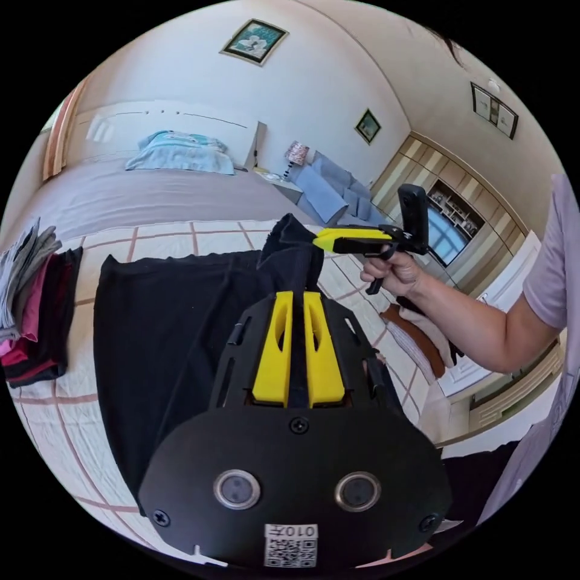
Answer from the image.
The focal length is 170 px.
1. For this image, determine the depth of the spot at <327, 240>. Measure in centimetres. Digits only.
18.8
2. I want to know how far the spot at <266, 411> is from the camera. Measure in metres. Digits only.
0.050
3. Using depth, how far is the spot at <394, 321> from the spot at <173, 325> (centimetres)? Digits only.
56.8
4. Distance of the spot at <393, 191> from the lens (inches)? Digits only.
96.9
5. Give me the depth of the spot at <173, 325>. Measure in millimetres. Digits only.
227
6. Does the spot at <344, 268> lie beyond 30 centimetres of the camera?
Yes.
